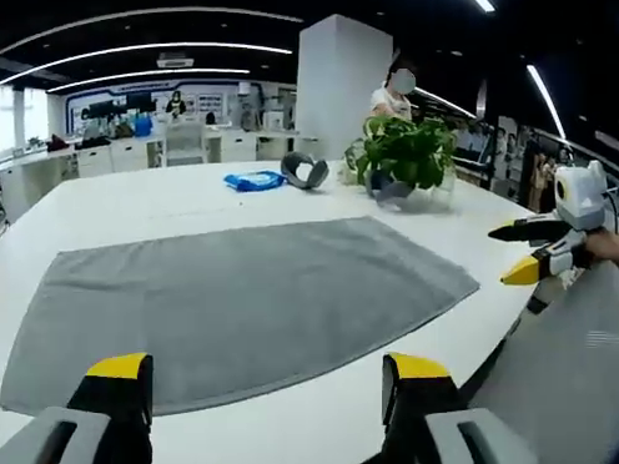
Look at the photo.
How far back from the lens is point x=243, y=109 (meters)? 3.423
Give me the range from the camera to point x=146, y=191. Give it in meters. 0.684
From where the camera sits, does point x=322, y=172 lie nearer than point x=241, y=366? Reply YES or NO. NO
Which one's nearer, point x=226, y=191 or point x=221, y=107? point x=226, y=191
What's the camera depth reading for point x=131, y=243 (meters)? 0.399
